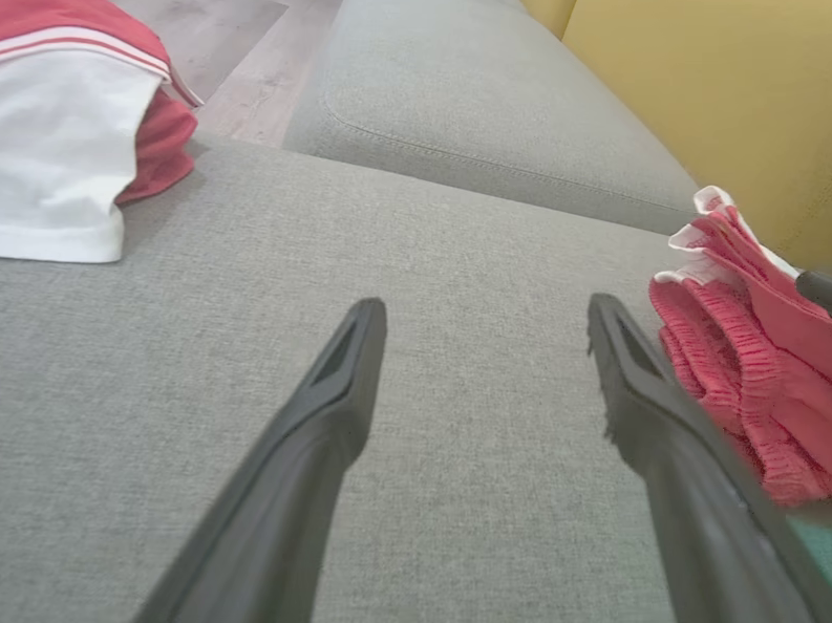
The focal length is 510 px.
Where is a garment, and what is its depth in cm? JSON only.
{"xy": [798, 383], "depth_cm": 22.0}
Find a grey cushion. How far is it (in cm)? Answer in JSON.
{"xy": [453, 100], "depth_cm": 62.2}
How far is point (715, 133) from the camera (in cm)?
79.3
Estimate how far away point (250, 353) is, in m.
0.210
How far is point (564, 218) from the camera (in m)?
0.438
